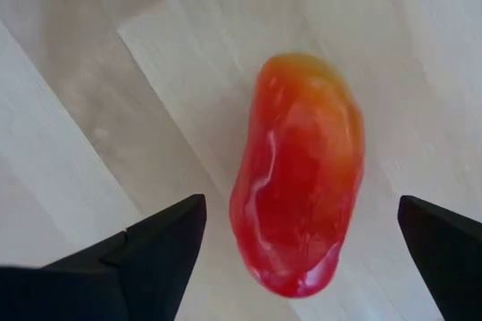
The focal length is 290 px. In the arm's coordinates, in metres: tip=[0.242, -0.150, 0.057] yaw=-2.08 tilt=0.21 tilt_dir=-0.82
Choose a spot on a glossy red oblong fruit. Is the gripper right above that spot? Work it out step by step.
Glossy red oblong fruit: at (300, 175)
Spot straight below the gripper: (300, 197)
Offset right in the picture ≈ 0.000 m
Offset up in the picture ≈ 0.010 m
Picture right, in the arm's axes = (cos(yaw), sin(yaw)) = (cos(-2.08), sin(-2.08)) = (-0.487, -0.873)
Picture up, in the arm's axes = (-sin(yaw), cos(yaw)) = (0.873, -0.487)
Move = offset right * picture right + offset up * picture up = 0.000 * (-0.487, -0.873) + 0.010 * (0.873, -0.487) = (0.009, -0.005) m
Target = tip + move = (0.242, -0.150) + (0.009, -0.005) = (0.251, -0.155) m
Distance to move = sqrt(0.009^2 + (-0.005)^2) = 0.010 m
Lined up (within 0.02 m)? 0.010 < 0.02, so yes
